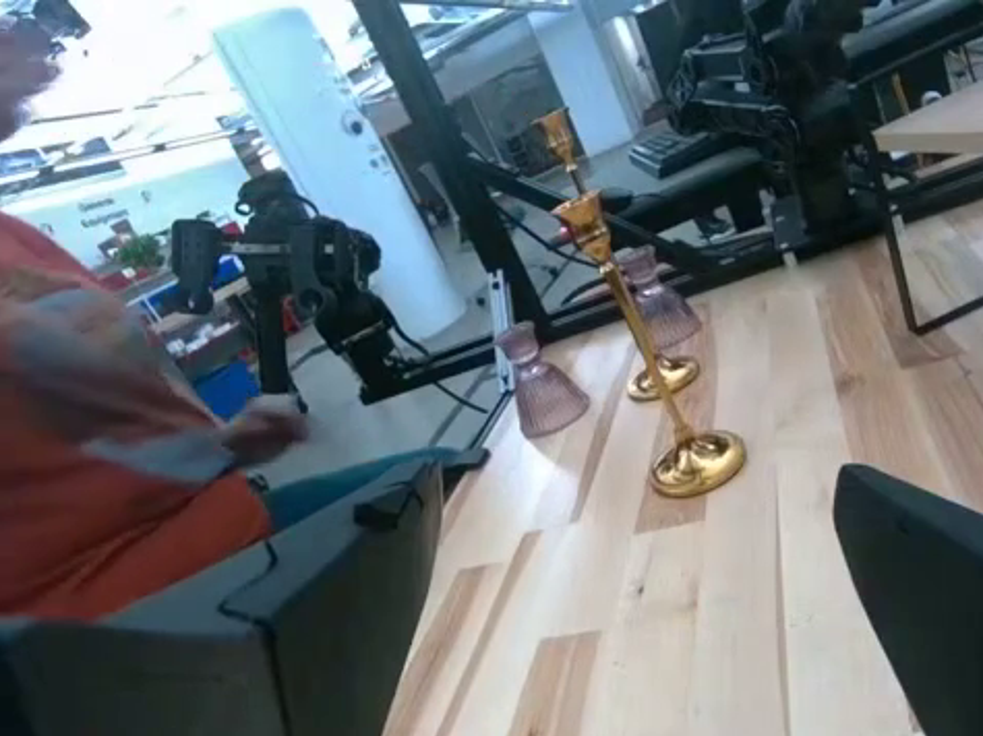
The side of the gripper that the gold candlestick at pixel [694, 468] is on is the right.
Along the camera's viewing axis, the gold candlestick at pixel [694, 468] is 17 inches out.
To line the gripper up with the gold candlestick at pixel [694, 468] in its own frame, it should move 3 inches to the right and 6 inches down.
